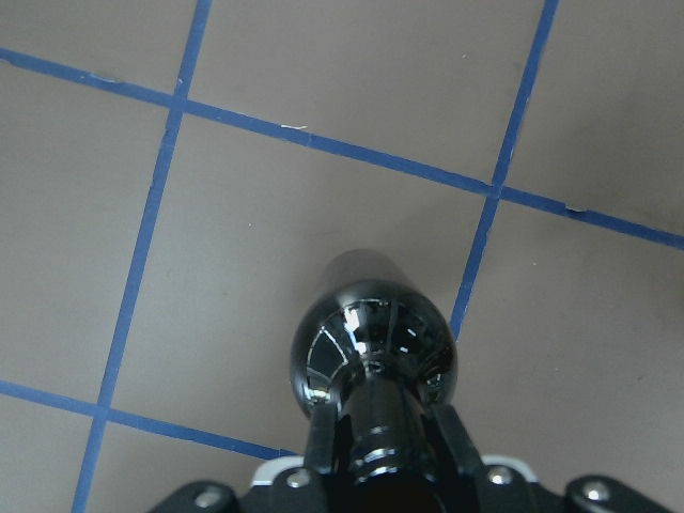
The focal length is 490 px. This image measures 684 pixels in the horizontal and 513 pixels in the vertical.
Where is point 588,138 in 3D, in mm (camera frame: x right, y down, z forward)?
(179, -87, 366)

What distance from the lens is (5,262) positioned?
36.5 cm

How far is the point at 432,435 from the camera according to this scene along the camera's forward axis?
14.8 cm

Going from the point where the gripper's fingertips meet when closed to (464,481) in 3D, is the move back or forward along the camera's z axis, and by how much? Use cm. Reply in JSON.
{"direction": "back", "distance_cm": 4.1}

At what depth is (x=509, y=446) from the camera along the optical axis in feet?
1.26

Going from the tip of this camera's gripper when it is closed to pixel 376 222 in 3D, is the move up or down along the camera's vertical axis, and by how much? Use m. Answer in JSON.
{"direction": "up", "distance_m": 0.083}

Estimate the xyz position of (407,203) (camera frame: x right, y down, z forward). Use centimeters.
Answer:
(4.5, -3.9, 36.7)

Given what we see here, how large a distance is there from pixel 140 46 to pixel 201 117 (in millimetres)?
65

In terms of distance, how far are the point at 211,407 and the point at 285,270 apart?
0.393ft

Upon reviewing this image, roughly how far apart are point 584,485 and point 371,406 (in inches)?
2.42

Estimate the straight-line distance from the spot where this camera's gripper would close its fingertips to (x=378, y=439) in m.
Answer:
0.03

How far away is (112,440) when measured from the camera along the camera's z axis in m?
0.38

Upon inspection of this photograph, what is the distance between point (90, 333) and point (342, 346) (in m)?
0.26

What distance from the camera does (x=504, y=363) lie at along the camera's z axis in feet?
1.24

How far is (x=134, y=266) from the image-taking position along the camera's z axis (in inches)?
14.45

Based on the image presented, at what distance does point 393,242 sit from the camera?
36.9 cm

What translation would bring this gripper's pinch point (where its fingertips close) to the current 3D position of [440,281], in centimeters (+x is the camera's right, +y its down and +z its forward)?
(5.9, -3.9, 21.2)

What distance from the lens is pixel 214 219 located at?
1.198 feet

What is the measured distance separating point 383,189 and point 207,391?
20.2 centimetres

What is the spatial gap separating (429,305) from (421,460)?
10.0 centimetres

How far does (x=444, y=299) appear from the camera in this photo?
37.4 cm

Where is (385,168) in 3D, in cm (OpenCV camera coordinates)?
(2.8, -6.4, 36.5)
